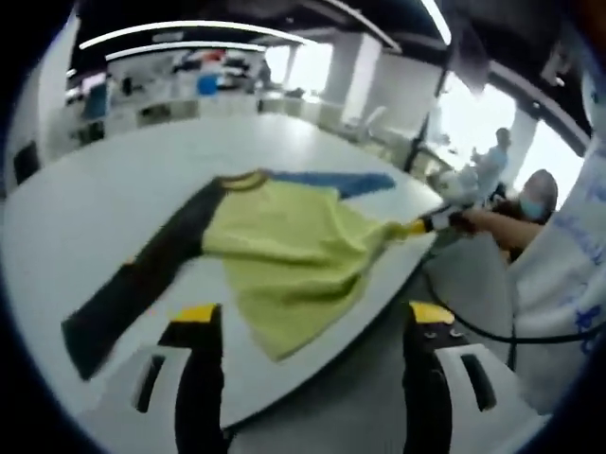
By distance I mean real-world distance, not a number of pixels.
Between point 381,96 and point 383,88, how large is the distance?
21.3 centimetres

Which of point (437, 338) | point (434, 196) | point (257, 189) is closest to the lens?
point (437, 338)

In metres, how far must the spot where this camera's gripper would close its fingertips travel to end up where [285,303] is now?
0.13

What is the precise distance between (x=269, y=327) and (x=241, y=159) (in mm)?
475

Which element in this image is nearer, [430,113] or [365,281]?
[365,281]

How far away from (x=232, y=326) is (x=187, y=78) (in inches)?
100.26

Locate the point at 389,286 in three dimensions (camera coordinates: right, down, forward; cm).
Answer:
(13.1, 10.7, 30.5)

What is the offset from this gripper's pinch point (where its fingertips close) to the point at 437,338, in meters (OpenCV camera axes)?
(0.060, 0.003, -0.058)

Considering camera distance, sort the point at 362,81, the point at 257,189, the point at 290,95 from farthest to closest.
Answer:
the point at 362,81, the point at 290,95, the point at 257,189

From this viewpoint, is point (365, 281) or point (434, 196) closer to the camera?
point (365, 281)

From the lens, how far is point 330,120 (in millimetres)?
3679

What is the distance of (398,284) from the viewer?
0.31 meters

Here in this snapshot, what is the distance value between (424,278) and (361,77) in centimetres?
456.7

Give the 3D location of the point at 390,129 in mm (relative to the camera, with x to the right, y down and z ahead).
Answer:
(1013, -1169, 2223)

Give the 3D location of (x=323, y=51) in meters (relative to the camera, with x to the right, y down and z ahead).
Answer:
(0.308, -4.082, 3.560)

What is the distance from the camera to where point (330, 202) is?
43.1cm

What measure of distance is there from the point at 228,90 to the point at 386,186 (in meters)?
3.15

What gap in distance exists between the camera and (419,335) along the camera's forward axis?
0.07 meters

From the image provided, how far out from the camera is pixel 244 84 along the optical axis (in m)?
3.07

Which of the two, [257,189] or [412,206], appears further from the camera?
[412,206]

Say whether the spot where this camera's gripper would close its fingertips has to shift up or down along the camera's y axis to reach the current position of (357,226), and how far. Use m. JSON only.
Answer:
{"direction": "up", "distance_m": 0.040}

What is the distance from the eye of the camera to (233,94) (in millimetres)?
2125

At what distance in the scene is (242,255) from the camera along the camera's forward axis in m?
0.28

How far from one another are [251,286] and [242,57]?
5.52 metres

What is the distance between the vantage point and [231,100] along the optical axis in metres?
1.97

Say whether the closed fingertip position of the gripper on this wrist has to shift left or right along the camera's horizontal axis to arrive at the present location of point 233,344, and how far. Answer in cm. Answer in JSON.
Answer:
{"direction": "left", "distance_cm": 8.4}

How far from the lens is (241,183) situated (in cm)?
43.1
